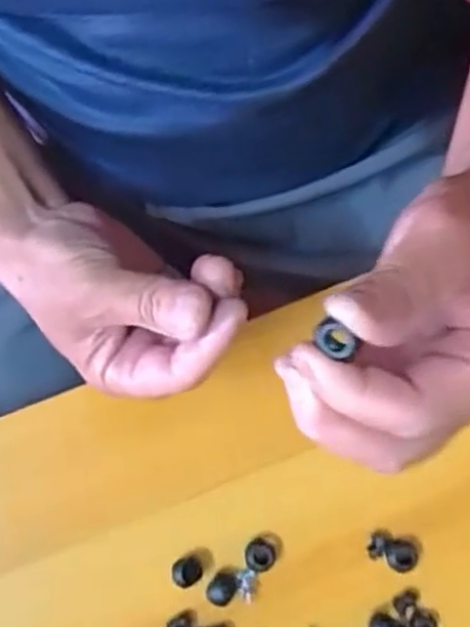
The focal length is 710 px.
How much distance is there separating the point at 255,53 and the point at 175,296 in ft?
0.417

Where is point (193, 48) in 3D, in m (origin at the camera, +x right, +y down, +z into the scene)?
(-0.020, -0.124, 0.323)

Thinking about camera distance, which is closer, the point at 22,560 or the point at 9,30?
the point at 9,30

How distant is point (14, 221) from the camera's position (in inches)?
13.10

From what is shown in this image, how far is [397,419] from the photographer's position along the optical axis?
236 mm

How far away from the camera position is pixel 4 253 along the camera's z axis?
326 millimetres

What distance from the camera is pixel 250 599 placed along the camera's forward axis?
37.6 centimetres

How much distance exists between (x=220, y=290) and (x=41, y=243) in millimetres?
88

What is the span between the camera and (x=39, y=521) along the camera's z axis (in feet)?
1.386

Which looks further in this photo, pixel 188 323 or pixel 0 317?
pixel 0 317

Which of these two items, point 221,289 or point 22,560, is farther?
point 22,560

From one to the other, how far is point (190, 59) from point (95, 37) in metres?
0.046

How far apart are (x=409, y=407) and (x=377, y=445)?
1.6cm

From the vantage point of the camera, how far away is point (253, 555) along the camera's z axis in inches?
14.74

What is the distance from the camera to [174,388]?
0.314 metres

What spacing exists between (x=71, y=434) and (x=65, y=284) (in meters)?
0.166

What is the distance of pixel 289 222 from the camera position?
485 millimetres

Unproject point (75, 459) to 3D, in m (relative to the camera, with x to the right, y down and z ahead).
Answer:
(-0.099, 0.090, 0.445)

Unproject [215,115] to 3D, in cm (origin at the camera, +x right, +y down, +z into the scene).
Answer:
(-1.0, -10.0, 35.1)

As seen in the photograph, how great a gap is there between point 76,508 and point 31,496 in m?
0.029

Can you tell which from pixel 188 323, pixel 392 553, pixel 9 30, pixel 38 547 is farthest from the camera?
pixel 38 547

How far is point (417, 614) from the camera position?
38.1 cm

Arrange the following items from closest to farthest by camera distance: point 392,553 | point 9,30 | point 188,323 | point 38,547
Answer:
point 188,323 < point 9,30 < point 392,553 < point 38,547
